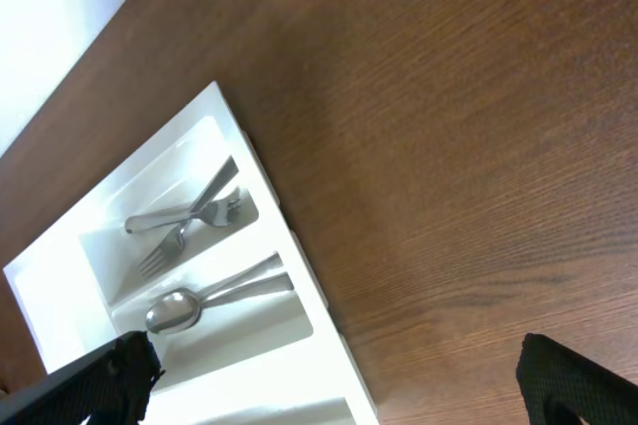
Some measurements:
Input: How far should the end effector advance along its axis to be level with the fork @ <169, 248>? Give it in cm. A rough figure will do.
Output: Ignoring sideways offset, the fork @ <169, 248> is ahead of the fingertips along the gripper's axis by 29 cm.
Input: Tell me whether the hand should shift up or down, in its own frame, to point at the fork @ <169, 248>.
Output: In the gripper's own frame, pointing straight at the fork @ <169, 248> requires the gripper to move down.
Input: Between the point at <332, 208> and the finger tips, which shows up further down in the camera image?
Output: In the camera image, the finger tips appear further down.
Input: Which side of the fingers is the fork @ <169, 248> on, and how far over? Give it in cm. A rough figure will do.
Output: Compared with the fingertips, the fork @ <169, 248> sits off to the side by 18 cm left.
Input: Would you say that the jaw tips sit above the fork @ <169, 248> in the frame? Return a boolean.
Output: False.
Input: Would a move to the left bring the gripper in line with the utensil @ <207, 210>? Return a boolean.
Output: true
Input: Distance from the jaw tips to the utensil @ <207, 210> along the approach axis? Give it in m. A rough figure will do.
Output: Along the gripper's pointing direction, the utensil @ <207, 210> lies ahead of the fingertips by 0.28 m.
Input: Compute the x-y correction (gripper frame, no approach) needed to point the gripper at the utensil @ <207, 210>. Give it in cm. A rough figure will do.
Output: In the gripper frame, pointing the fingers straight at the utensil @ <207, 210> calls for a shift of 13 cm left and 9 cm down.
